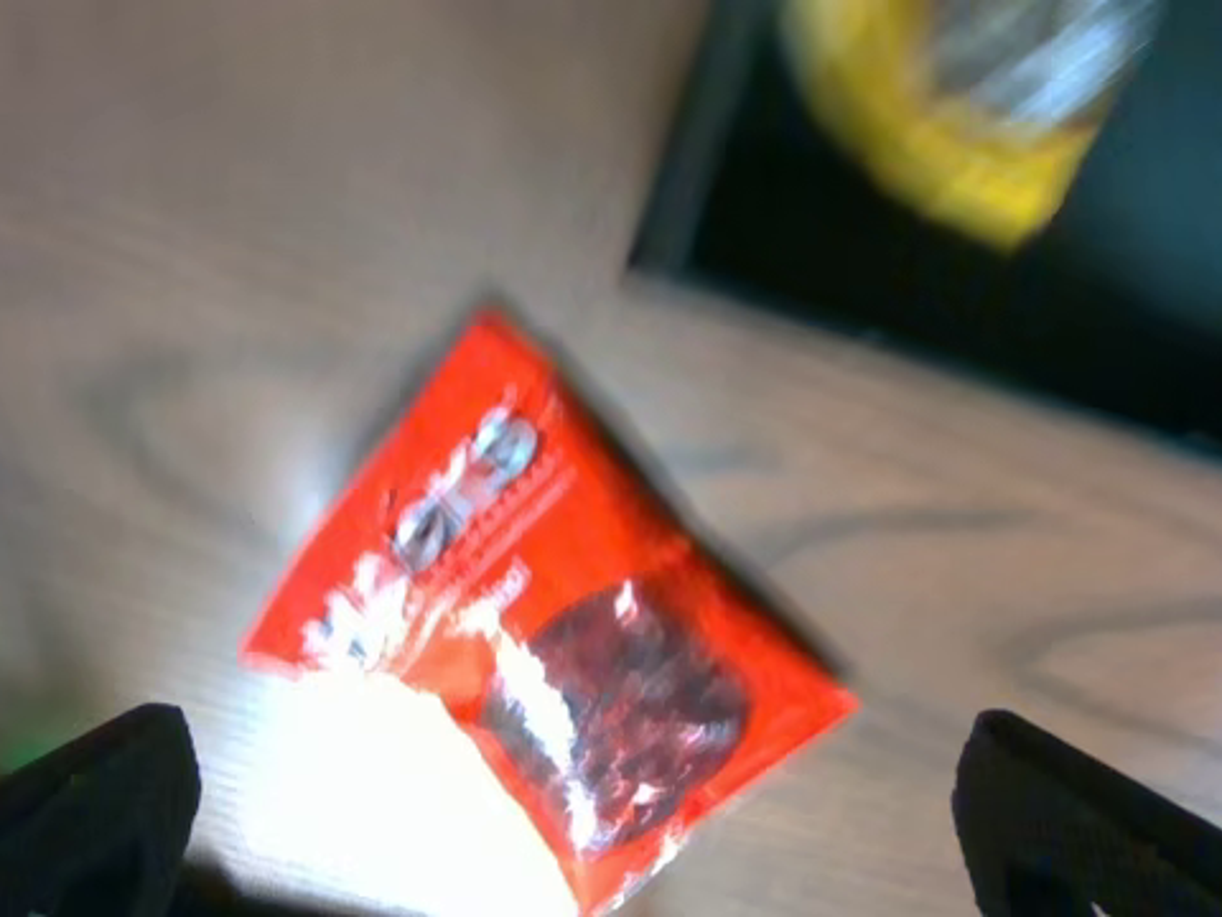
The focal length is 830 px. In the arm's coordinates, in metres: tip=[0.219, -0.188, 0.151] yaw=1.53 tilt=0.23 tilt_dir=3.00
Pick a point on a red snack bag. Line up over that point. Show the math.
Red snack bag: pixel (502, 576)
Going straight down, the gripper lands at: (554, 468)
Offset right in the image ≈ -0.014 m
Offset up in the image ≈ -0.030 m
Image right, in the arm's axes = (cos(yaw), sin(yaw)) = (cos(1.53), sin(1.53)) = (0.041, 0.999)
Image up, in the arm's axes = (-sin(yaw), cos(yaw)) = (-0.999, 0.041)
Move = offset right × image right + offset up × image up = -0.014 × (0.041, 0.999) + (-0.030) × (-0.999, 0.041) = (0.029, -0.015) m
Goal = tip + move = (0.219, -0.188) + (0.029, -0.015) = (0.248, -0.203) m
Length of the move = √(0.029² + (-0.015)²) = 0.033 m
Lined up to begin with (within 0.02 m)? 0.033 ≥ 0.02, so no
